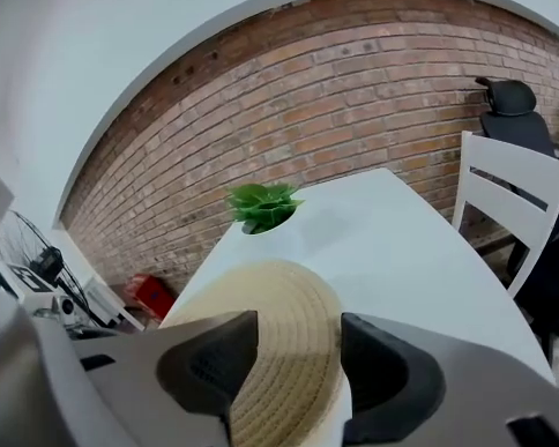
[request] Using depth, how far is pixel (185, 158) from pixel (255, 209), in inches? Digits only.
[reply] 27.2
[request] hey which is further back, pixel (229, 111) or pixel (353, 326)
[reply] pixel (229, 111)
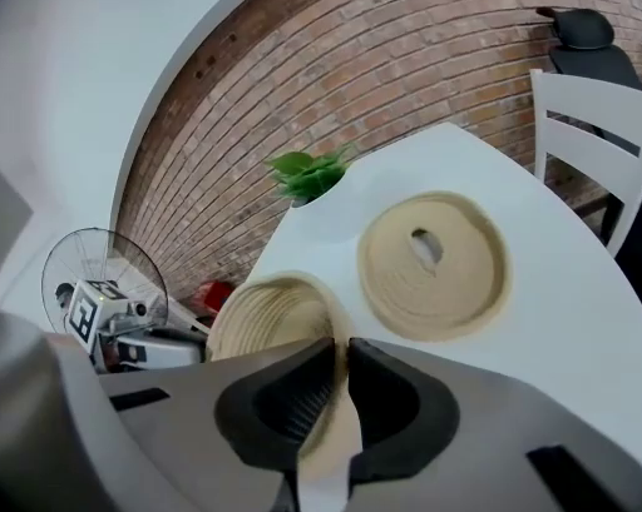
[request] Using depth, how far is pixel (258, 98) from pixel (246, 253), in inches? Digits only.
[reply] 34.6
[request] hey which is further back, pixel (447, 175) or pixel (188, 276)
[reply] pixel (188, 276)
